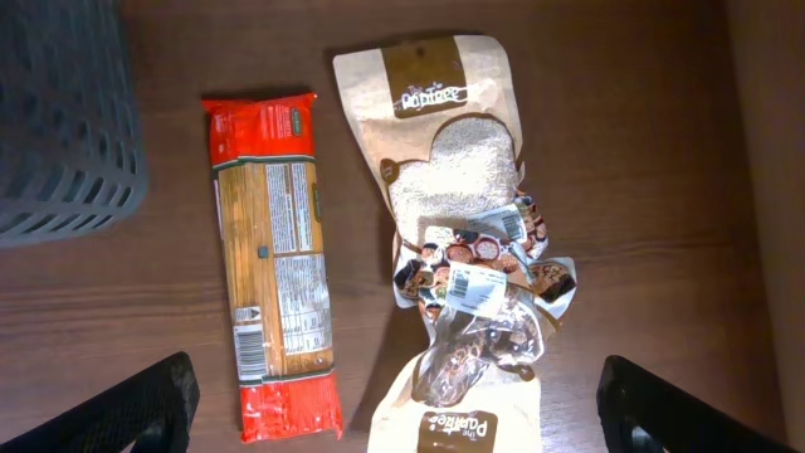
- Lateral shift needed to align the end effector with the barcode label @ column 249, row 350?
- For the barcode label @ column 249, row 350: 12.2 cm to the left.
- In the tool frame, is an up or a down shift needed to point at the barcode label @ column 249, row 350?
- To aim directly at the barcode label @ column 249, row 350, the end effector must shift, in its own frame, down.
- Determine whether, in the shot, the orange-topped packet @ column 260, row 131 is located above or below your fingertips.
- The orange-topped packet @ column 260, row 131 appears above the fingertips in the shot.
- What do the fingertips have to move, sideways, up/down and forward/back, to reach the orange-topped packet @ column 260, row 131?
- I'd say 11.7 cm to the left, 0.1 cm up and 26.9 cm forward.
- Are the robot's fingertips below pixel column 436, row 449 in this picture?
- No.
